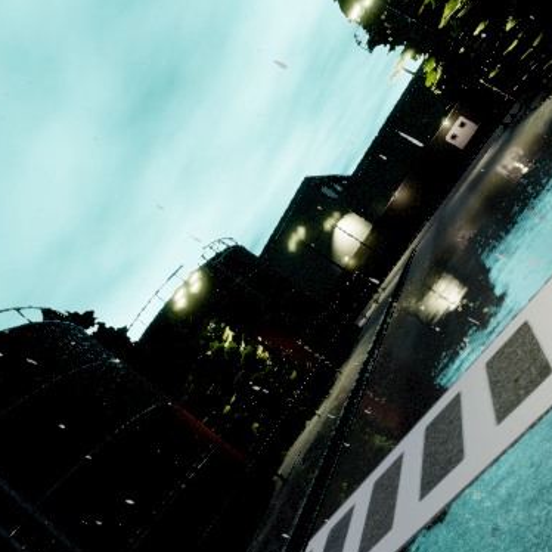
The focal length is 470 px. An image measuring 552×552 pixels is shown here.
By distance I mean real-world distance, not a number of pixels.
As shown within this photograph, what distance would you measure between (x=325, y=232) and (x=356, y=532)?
57.7 metres

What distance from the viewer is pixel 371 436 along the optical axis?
34.6 feet

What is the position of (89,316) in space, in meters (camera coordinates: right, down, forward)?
(-11.69, 2.60, 28.71)

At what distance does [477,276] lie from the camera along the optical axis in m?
11.7

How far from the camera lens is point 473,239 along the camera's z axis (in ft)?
53.5

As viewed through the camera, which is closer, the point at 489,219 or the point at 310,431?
the point at 489,219

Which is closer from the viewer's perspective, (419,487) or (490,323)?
(419,487)

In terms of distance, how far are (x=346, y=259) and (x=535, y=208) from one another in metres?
52.6

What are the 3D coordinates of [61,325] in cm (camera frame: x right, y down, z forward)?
(-986, 231, 2095)

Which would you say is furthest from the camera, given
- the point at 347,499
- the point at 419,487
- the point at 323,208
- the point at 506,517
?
the point at 323,208

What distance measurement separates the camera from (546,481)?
386 cm

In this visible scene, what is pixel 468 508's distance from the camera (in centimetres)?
465

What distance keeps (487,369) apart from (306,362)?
2270 centimetres

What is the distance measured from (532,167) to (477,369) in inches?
409

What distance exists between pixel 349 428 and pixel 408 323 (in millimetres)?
5160

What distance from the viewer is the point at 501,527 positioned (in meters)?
3.97

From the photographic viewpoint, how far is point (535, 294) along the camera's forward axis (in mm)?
7133

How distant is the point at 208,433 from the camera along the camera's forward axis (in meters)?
20.9

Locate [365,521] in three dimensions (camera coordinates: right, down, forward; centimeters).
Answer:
(135, 375, 708)

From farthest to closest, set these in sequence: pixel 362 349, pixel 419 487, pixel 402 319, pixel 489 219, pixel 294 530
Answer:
pixel 362 349
pixel 402 319
pixel 489 219
pixel 294 530
pixel 419 487

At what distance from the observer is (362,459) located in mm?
9824

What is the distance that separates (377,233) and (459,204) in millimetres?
28964
